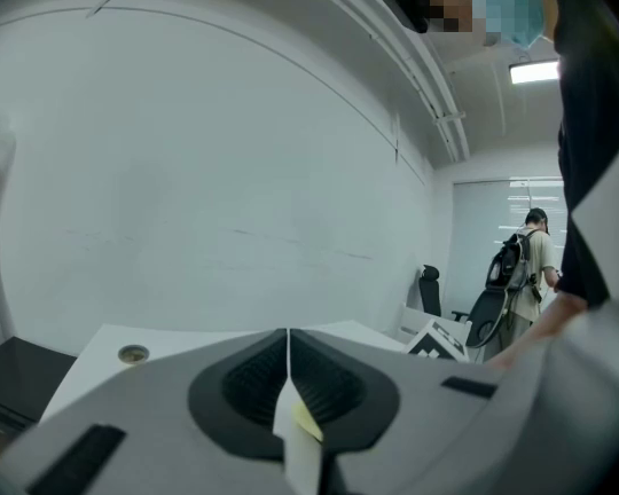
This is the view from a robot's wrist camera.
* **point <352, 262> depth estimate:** 113.7 centimetres.
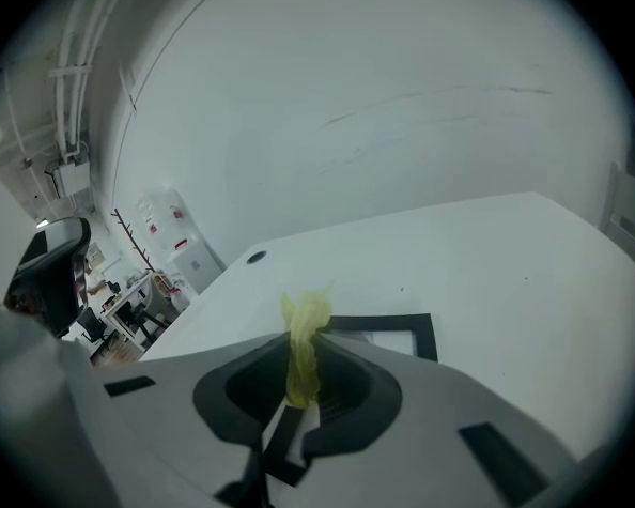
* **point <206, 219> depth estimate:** 93.9 centimetres.
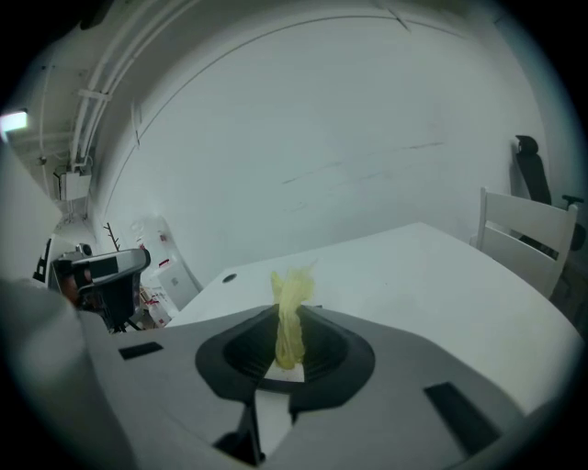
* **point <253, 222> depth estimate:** 82.7 centimetres.
